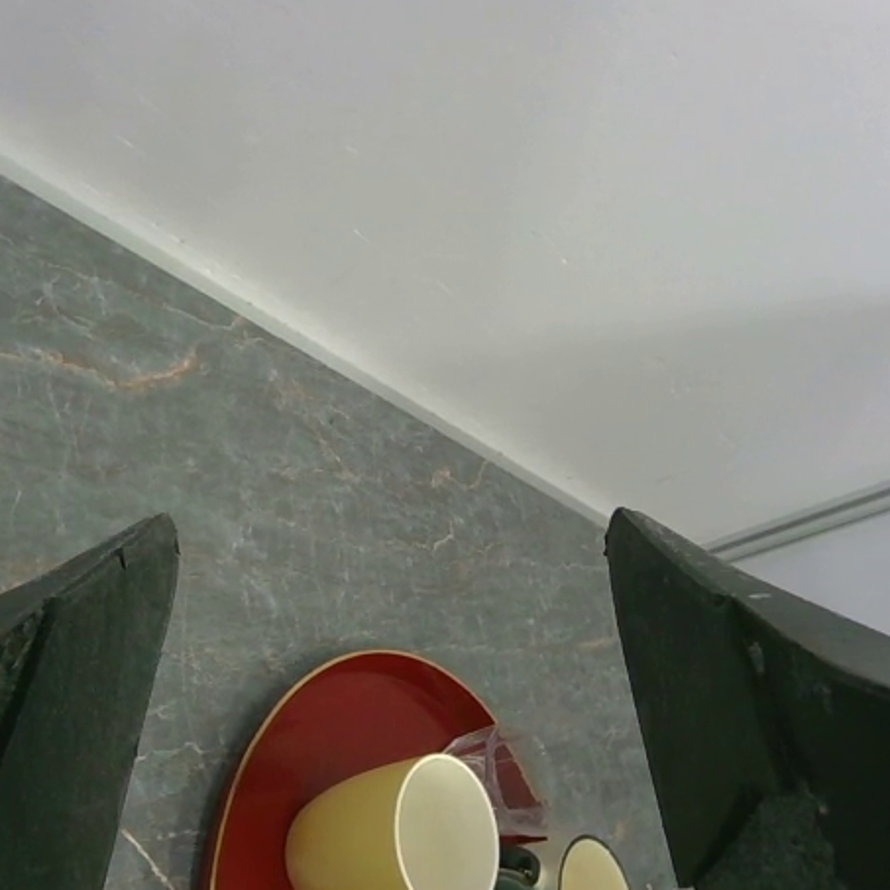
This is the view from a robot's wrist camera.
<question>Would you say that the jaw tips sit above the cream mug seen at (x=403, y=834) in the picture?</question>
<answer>Yes.</answer>
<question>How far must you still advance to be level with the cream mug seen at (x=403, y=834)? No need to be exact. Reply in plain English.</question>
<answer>Measured along the approach axis, the fingertips are short of the cream mug seen at (x=403, y=834) by 1 centimeter.</answer>
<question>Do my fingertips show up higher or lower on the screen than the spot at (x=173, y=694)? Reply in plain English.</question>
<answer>The fingertips are higher in the photo.</answer>
